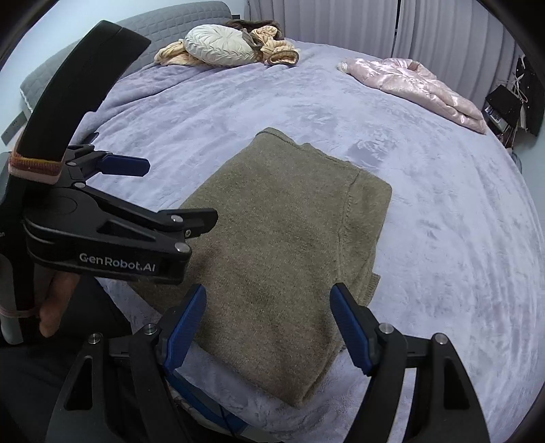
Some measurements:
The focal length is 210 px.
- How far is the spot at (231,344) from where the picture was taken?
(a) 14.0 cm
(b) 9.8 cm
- (a) 14.0 cm
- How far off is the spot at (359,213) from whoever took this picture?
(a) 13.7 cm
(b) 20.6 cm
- (b) 20.6 cm
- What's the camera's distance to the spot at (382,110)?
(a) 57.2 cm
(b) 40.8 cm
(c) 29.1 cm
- (b) 40.8 cm
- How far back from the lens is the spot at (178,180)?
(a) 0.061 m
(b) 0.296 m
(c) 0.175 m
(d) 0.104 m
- (b) 0.296 m
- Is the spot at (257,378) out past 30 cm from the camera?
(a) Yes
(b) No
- (b) No
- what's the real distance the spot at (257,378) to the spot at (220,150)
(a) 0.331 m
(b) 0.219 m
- (a) 0.331 m
